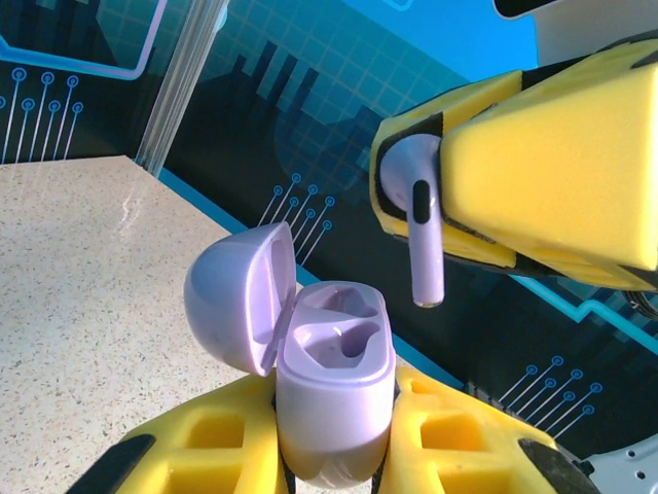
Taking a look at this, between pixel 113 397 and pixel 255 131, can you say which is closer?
pixel 113 397

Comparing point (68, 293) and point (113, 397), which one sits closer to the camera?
point (113, 397)

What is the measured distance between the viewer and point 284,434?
2.55 inches

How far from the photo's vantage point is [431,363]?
712 mm

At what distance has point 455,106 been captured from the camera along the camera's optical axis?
98mm

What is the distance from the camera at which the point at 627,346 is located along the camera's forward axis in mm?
613

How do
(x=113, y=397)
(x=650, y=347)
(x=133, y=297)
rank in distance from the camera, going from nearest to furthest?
(x=113, y=397) → (x=133, y=297) → (x=650, y=347)

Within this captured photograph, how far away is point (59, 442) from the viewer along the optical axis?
0.306 metres

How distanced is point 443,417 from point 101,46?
0.680 meters

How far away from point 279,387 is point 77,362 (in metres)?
0.385

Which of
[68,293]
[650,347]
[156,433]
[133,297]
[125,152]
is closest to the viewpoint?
[156,433]

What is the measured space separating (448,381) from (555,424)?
0.629 feet

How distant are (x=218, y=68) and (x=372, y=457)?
2.482ft

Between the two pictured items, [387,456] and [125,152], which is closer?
[387,456]

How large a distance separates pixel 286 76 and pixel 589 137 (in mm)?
673

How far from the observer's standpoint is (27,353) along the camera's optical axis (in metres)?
0.348

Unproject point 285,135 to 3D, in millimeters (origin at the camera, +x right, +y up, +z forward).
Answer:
(-76, 194, 700)

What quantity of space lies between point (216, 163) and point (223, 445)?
740mm

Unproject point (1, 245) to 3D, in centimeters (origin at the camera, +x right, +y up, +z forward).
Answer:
(-35.3, 0.1, 42.6)

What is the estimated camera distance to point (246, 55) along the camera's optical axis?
684mm

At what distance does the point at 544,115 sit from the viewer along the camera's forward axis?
0.066 meters

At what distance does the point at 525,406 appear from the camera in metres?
0.685

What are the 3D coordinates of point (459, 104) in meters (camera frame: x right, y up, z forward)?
(0.032, 0.035, 0.099)
